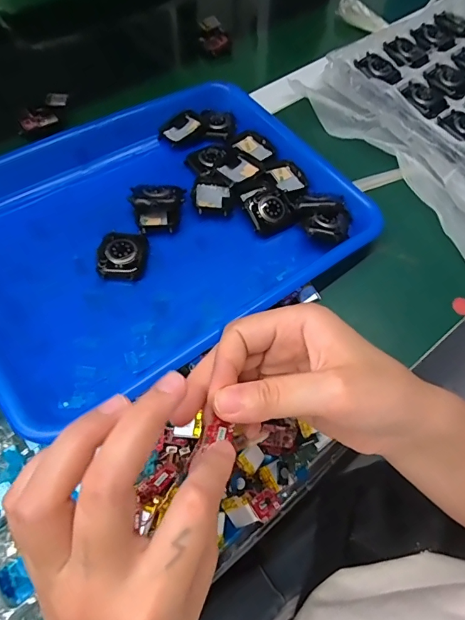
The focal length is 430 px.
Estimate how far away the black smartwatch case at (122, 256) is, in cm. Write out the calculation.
Opposite edges: (96, 255), (148, 255)
Actual size ≈ 4.1 cm
Apparent size = 148 − 96 = 52 px
Depth = focal length × actual size / apparent size = 430 × 4.1 / 52 = 33.9 cm
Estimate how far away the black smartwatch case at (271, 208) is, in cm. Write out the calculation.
Opposite edges: (258, 188), (281, 231)
Actual size ≈ 4.3 cm
Apparent size = √((281 − 258)² + (231 − 188)²) = 49 px
Depth = focal length × actual size / apparent size = 430 × 4.3 / 49 = 37.7 cm
